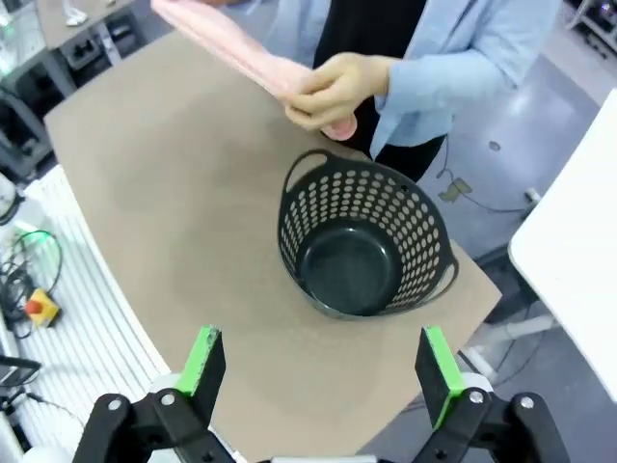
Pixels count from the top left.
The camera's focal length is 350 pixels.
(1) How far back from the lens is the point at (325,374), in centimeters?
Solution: 59.6 cm
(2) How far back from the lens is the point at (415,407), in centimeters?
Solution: 139.2 cm
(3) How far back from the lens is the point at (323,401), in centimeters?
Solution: 57.8 cm
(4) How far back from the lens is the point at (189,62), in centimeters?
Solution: 87.7 cm
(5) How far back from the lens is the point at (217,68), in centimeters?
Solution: 86.6 cm
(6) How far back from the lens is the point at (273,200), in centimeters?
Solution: 72.1 cm
